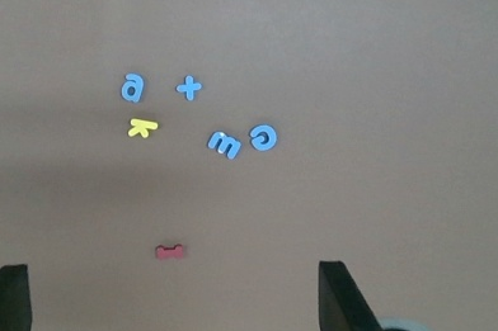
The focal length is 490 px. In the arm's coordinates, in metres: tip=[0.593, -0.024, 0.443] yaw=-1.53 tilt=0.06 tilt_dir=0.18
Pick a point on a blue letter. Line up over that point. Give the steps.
Blue letter: at (134, 88)
Going straight down, the gripper lands at: (196, 120)
Error right in the image ≈ -0.075 m
Error up in the image ≈ 0.040 m
Image right, in the arm's axes = (cos(yaw), sin(yaw)) = (cos(-1.53), sin(-1.53)) = (0.041, -0.999)
Image up, in the arm's axes = (-sin(yaw), cos(yaw)) = (0.999, 0.041)
Move = error right · image right + error up · image up = -0.075 · (0.041, -0.999) + 0.040 · (0.999, 0.041) = (0.037, 0.077) m
Goal = tip + move = (0.593, -0.024) + (0.037, 0.077) = (0.630, 0.053) m
Distance to move = √(0.037² + 0.077²) = 0.085 m
Lined up to begin with (within 0.02 m)? 0.085 ≥ 0.02, so no
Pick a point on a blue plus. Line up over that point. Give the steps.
Blue plus: at (191, 88)
Going straight down, the gripper lands at: (196, 120)
Error right in the image ≈ -0.006 m
Error up in the image ≈ 0.039 m
Image right, in the arm's axes = (cos(yaw), sin(yaw)) = (cos(-1.53), sin(-1.53)) = (0.041, -0.999)
Image up, in the arm's axes = (-sin(yaw), cos(yaw)) = (0.999, 0.041)
Move = error right · image right + error up · image up = -0.006 · (0.041, -0.999) + 0.039 · (0.999, 0.041) = (0.039, 0.008) m
Goal = tip + move = (0.593, -0.024) + (0.039, 0.008) = (0.632, -0.016) m
Distance to move = √(0.039² + 0.008²) = 0.040 m
Lined up to begin with (within 0.02 m)? 0.040 ≥ 0.02, so no
